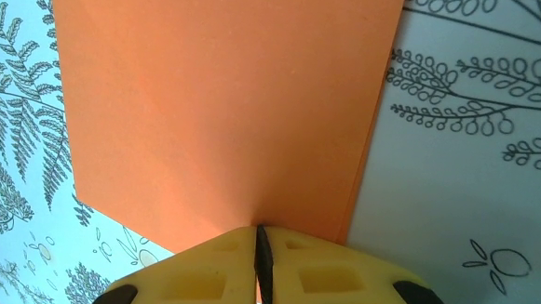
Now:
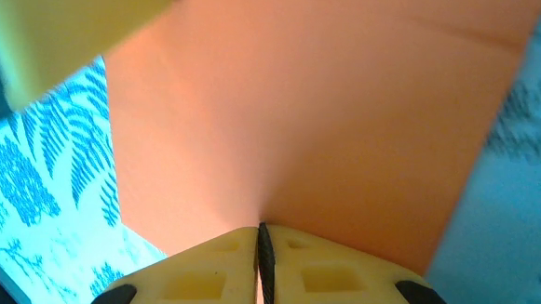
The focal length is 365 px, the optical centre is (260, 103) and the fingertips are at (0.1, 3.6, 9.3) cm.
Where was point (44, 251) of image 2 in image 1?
[18, 258]
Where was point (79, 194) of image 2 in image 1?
[52, 196]
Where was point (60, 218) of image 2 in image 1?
[33, 222]
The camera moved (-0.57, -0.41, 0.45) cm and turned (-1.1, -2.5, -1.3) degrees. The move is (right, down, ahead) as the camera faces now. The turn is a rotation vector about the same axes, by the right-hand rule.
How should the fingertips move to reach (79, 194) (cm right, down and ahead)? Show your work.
In image 1: (52, 196)
Lens distortion: small
Without the rotation = (52, 196) rotated by (1.1, 2.5, 1.3) degrees = (72, 182)
Parallax in y = 182 - 194 = -12 px
Pixels from centre = 182 - 103 = 79 px
Depth = (focal length * move down - pixels from centre * move ahead) / parallax = (365 * (-0.41) - 79 * 0.45) / (-12) = (-149.65 - 35.55) / (-12) = -185.2 / (-12) = 15.4 cm
Right of the camera = (x - centre x) * depth / focal length = (79 - 260) * 15.4 / 365 = -7.6 cm
Down from the camera = (y - centre y) * depth / focal length = (194 - 103) * 15.4 / 365 = 3.8 cm
From the fingertips = (right, down, depth) - fingertips = (-7.6, 3.8, 15.4) - (0.1, 3.6, 9.3) = (-7.7, 0.2, 6.1) cm
Would the fingertips close on that exact spot? no
